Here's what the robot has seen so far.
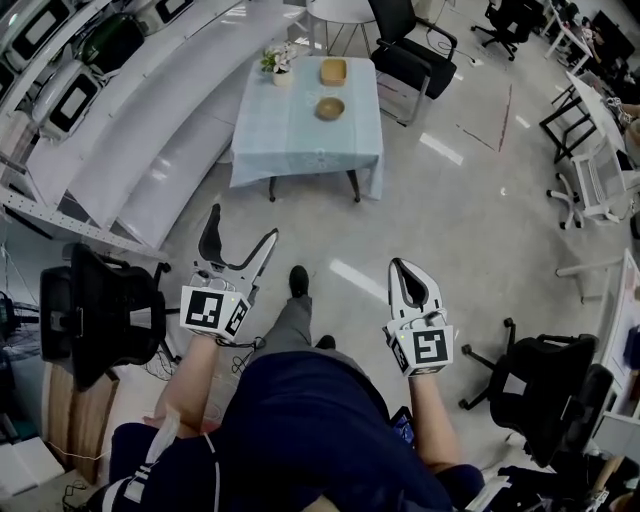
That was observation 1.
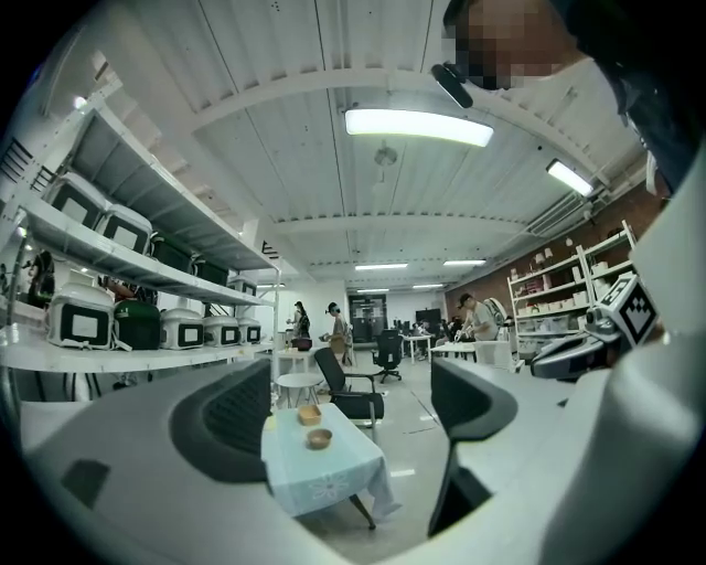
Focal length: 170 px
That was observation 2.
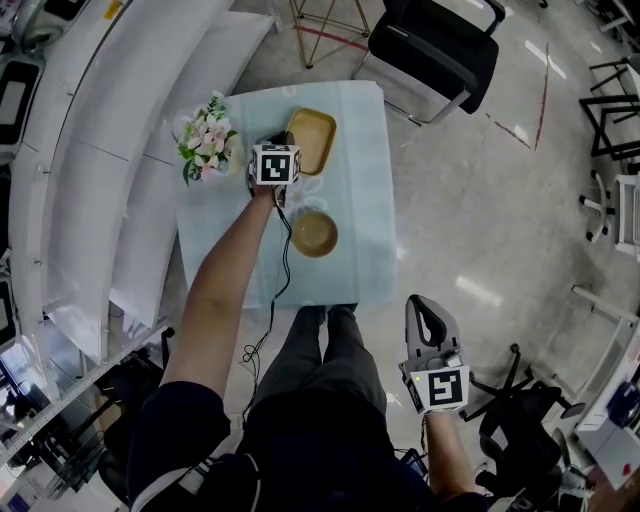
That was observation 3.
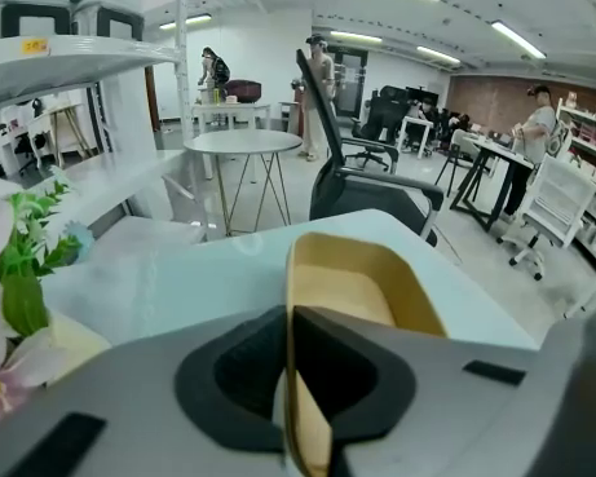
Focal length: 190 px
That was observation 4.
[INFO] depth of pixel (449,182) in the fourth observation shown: 2.46m
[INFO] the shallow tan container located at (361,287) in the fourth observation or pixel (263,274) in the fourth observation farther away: pixel (263,274) in the fourth observation
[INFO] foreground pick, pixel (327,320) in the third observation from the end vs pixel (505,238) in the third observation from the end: pixel (505,238) in the third observation from the end
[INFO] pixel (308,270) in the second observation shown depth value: 4.48m
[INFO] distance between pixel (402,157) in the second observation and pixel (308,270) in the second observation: 3.60m
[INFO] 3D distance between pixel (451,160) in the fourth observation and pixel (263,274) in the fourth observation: 2.84m
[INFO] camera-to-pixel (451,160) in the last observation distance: 1.99m
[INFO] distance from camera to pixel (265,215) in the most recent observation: 1.52m
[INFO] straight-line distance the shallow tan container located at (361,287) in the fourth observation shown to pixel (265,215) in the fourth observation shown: 1.40m
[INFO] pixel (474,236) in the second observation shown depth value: 3.13m
